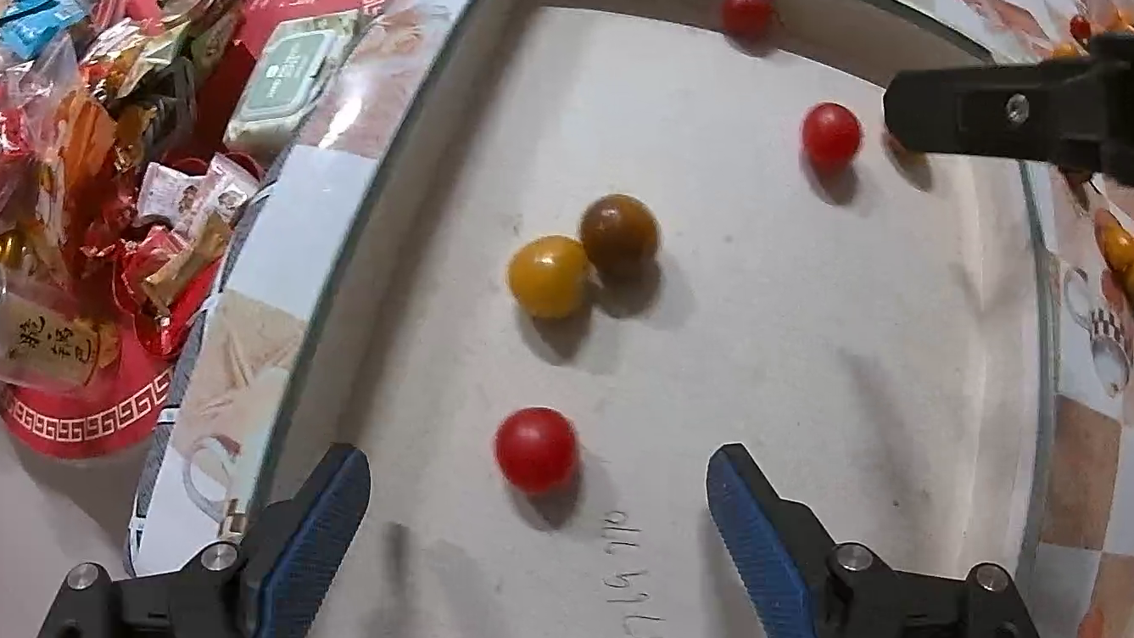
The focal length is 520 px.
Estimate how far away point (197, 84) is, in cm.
36.2
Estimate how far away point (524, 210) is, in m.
0.16
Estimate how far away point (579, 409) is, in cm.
14.1
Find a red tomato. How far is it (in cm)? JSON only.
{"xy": [537, 447], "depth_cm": 12.2}
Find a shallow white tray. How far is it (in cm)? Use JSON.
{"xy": [829, 409], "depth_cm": 13.6}
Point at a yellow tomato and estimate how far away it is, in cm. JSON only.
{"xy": [550, 276], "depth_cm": 13.4}
